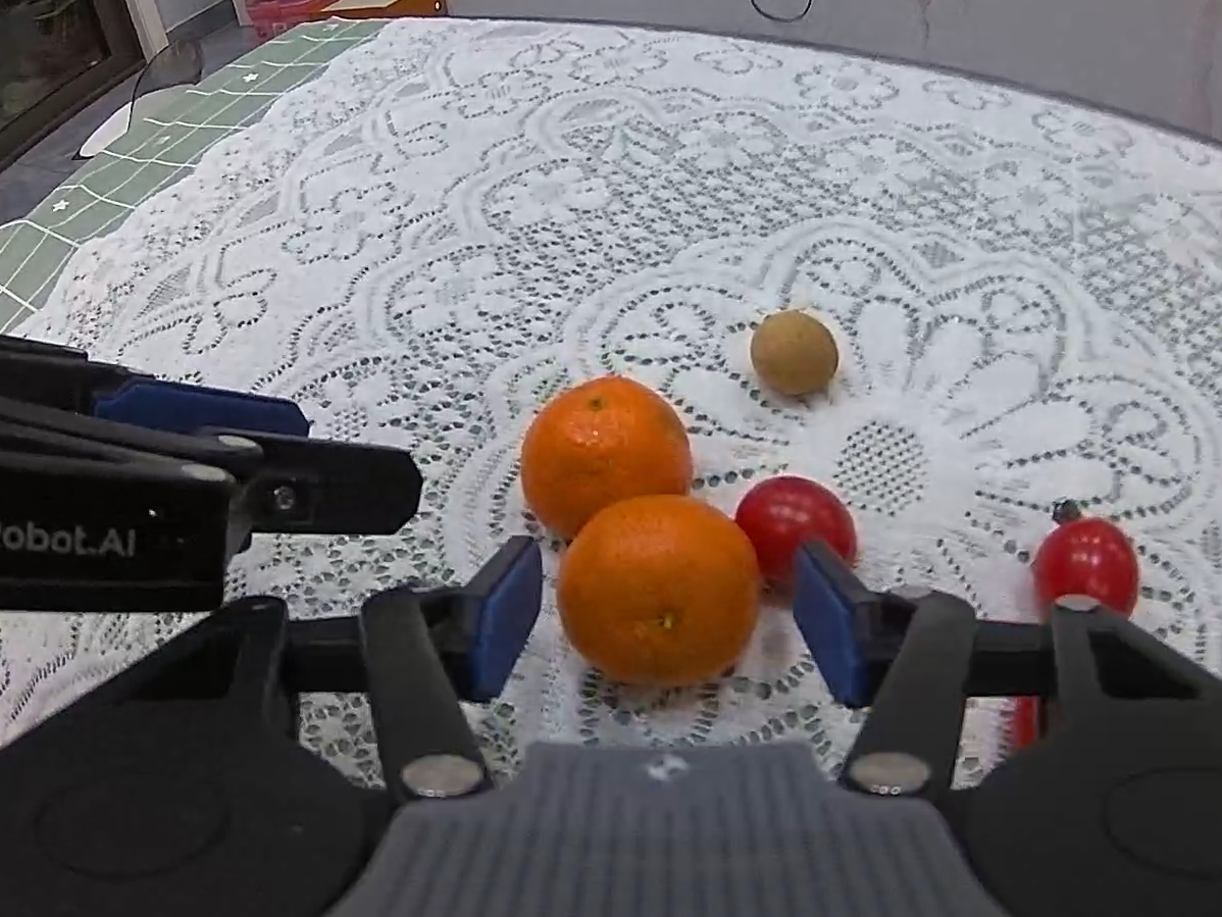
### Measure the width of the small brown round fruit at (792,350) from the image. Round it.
The small brown round fruit at (792,350) is approximately 0.03m in width.

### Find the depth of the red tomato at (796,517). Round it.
The red tomato at (796,517) is at a depth of 0.18m.

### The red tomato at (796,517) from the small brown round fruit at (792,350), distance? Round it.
In the real scene, the red tomato at (796,517) and the small brown round fruit at (792,350) are separated by 0.07m, point to point.

